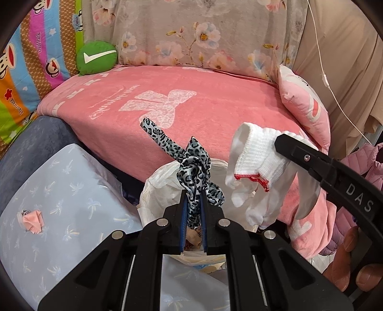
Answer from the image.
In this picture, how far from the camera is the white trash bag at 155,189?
About 31.3 cm from the camera.

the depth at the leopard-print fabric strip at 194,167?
11.3 cm.

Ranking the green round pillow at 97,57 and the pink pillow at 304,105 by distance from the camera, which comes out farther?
I think the green round pillow.

